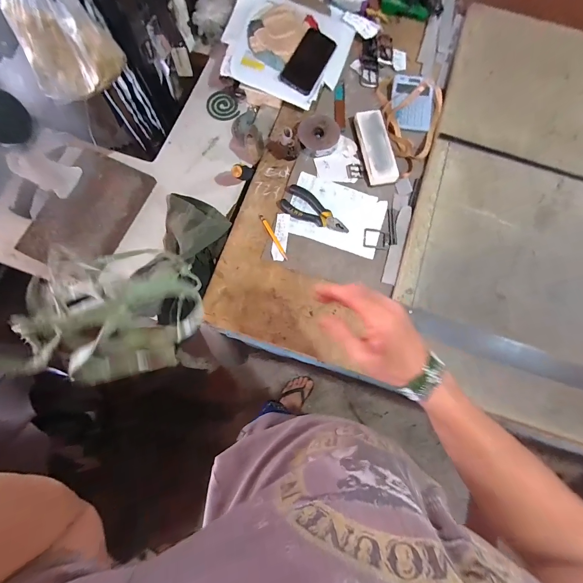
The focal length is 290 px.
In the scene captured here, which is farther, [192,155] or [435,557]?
[192,155]

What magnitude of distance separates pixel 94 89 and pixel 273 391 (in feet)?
3.889

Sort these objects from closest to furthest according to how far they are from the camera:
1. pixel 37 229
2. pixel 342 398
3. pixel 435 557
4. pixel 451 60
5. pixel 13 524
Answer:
pixel 435 557 < pixel 13 524 < pixel 37 229 < pixel 451 60 < pixel 342 398

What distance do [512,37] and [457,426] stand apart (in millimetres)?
965

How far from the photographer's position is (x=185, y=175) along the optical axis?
0.707m

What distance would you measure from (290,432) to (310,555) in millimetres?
244

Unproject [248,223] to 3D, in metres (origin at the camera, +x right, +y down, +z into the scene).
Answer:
(-0.093, -0.149, 0.640)

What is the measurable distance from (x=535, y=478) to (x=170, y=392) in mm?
1418

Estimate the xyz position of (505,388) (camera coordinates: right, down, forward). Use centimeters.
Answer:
(42.1, 19.0, 57.3)

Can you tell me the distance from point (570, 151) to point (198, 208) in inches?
36.49

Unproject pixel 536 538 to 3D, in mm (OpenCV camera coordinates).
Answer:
(230, 232, 274)

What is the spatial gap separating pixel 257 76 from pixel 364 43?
0.306m

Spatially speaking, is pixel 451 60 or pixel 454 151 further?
pixel 451 60

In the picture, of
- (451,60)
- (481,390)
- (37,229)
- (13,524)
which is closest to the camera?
(13,524)

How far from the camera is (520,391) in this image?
1.874ft

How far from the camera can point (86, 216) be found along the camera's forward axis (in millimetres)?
654

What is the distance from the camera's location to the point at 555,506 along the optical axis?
10.57 inches

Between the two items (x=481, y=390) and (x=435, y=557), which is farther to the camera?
(x=481, y=390)

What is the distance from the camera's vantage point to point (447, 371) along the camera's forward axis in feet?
1.022

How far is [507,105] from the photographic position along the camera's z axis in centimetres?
71.3

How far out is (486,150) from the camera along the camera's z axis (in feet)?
2.181

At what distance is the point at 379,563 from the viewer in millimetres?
195

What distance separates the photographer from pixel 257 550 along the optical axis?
0.698 feet
